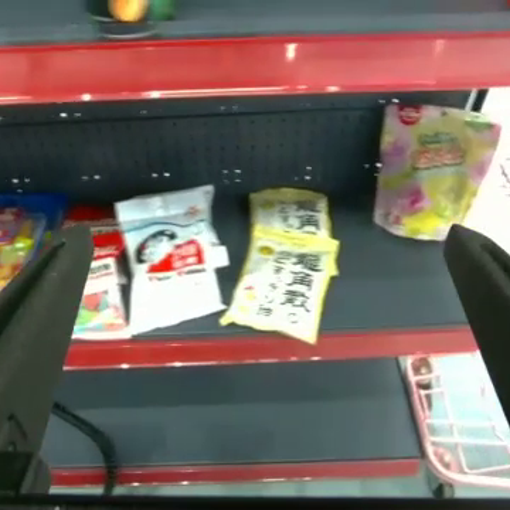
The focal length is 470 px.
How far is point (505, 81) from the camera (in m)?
0.36
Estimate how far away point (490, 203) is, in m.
0.77
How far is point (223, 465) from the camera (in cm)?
94.4
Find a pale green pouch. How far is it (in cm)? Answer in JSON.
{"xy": [434, 167], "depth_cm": 71.8}
